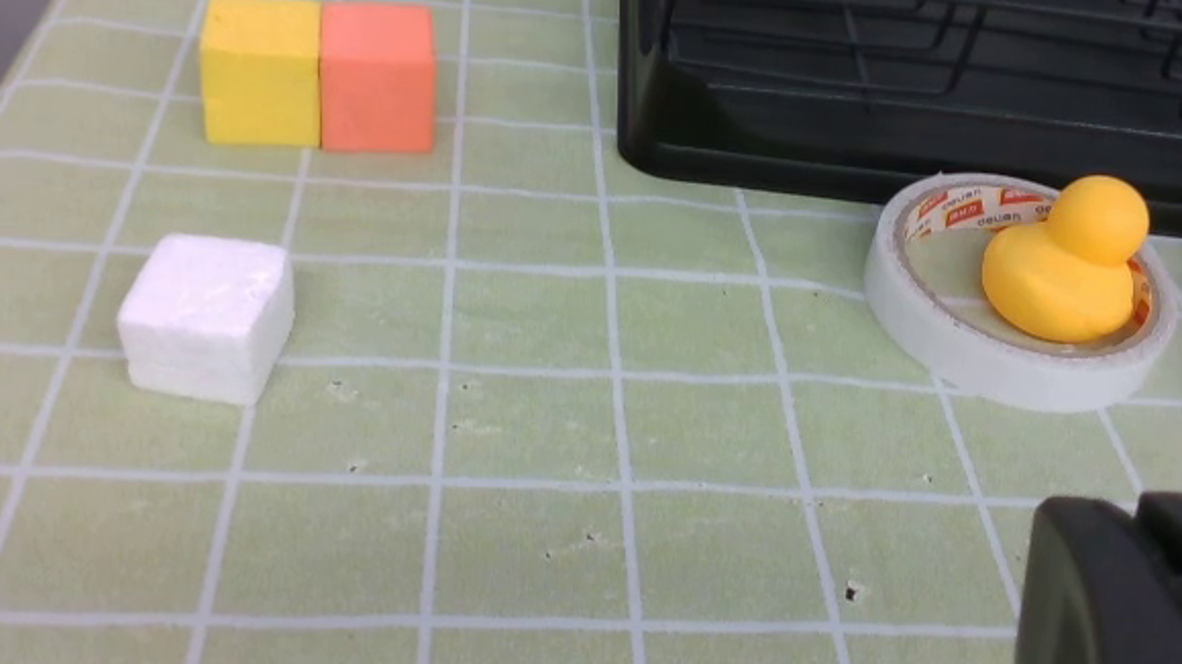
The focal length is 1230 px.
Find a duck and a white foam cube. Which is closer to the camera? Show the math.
Duck: pixel (1056, 278), depth ≈ 39.4 cm
White foam cube: pixel (206, 318), depth ≈ 32.2 cm
Depths: 32.2 < 39.4
Answer: white foam cube
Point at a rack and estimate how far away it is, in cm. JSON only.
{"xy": [803, 60], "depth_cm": 47.4}
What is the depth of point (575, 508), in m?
0.321
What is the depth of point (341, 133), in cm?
42.5
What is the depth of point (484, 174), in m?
0.432
